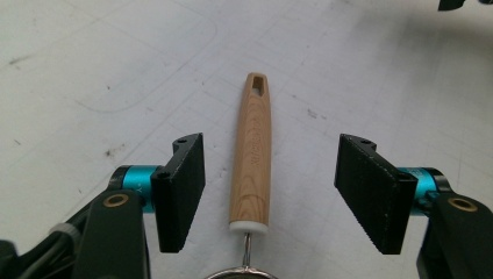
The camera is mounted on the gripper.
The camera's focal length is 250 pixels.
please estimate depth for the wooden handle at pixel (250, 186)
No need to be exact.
around 13 centimeters
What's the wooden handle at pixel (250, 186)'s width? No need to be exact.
around 2 centimeters
